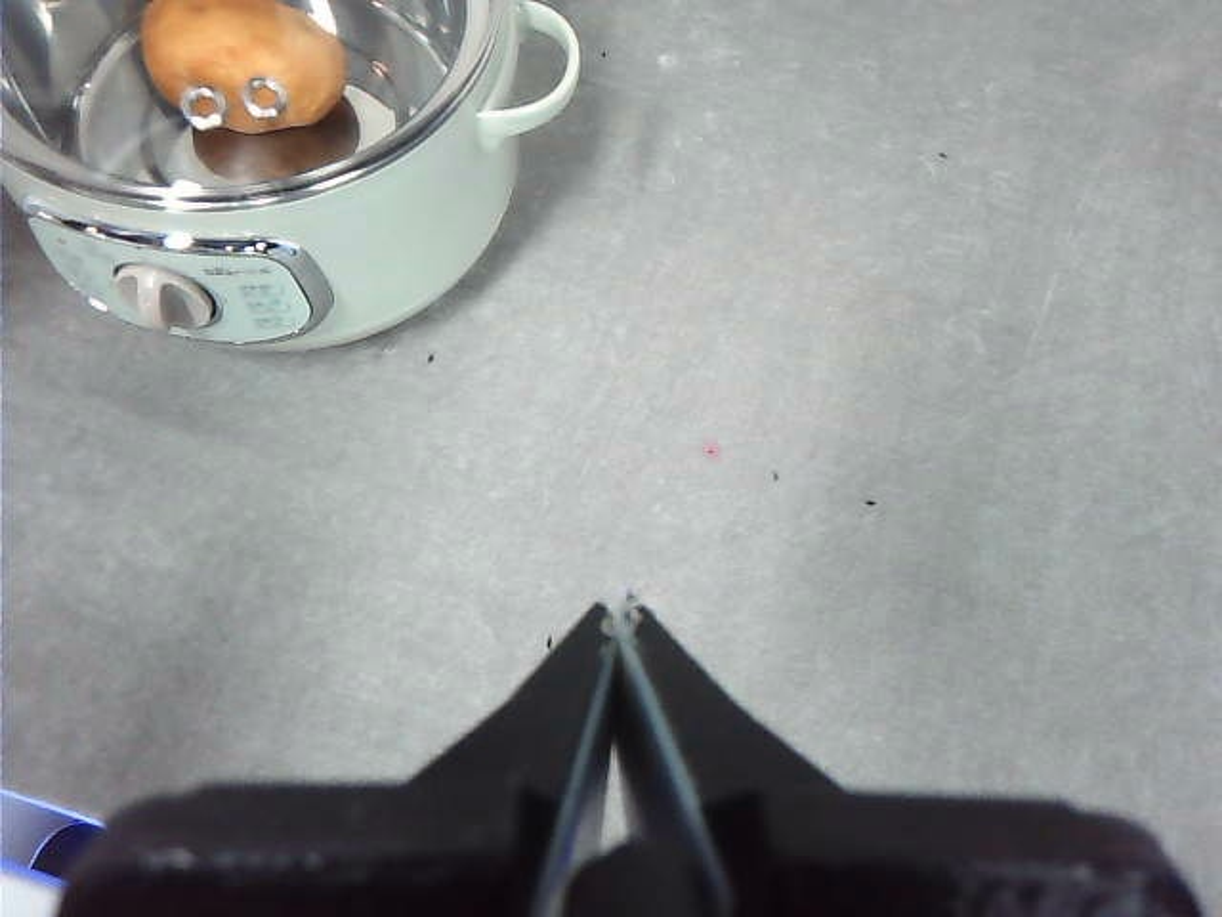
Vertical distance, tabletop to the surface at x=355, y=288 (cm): 6.8
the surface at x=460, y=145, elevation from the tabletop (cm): 11.4
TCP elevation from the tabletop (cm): 29.4
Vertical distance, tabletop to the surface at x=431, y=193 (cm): 10.1
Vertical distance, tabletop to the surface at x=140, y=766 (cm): 0.0
